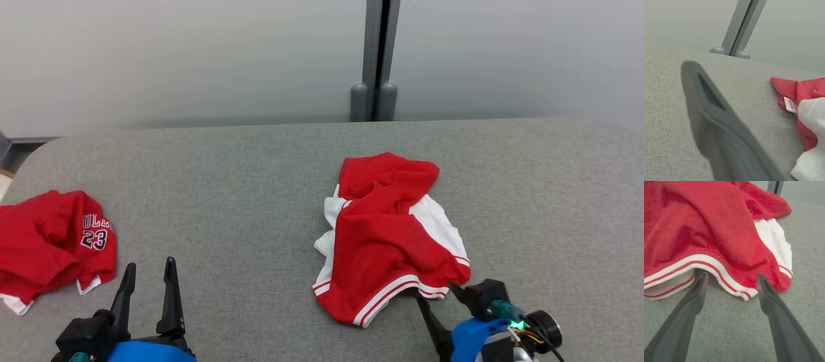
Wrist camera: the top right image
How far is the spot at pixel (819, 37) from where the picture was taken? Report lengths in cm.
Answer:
Approximately 85.2 cm
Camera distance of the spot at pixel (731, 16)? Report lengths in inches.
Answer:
Approximately 29.9 in
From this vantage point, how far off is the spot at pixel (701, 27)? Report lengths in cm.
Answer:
Approximately 75.5 cm
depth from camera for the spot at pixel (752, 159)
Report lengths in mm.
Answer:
Approximately 74 mm
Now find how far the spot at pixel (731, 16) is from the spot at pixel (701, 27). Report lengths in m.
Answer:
Approximately 0.078 m
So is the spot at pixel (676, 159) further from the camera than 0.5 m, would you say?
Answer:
No
